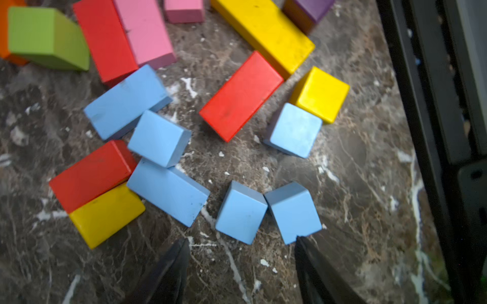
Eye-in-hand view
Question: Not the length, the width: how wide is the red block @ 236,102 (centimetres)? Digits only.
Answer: 2.8

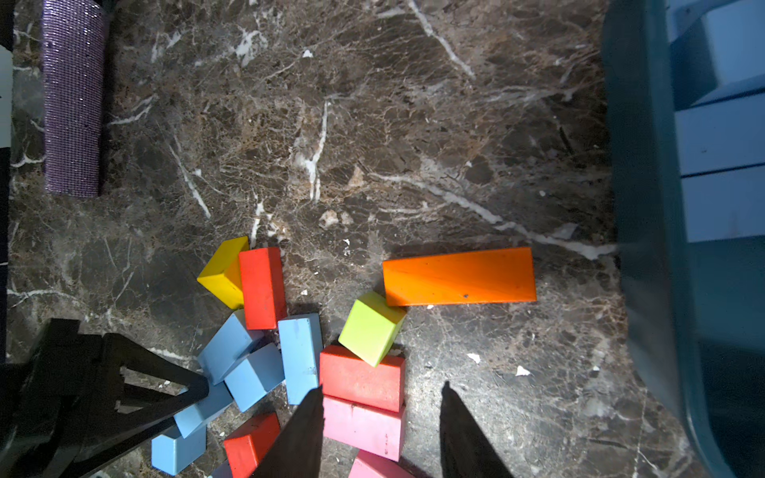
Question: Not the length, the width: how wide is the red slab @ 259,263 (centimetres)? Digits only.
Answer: 3.3

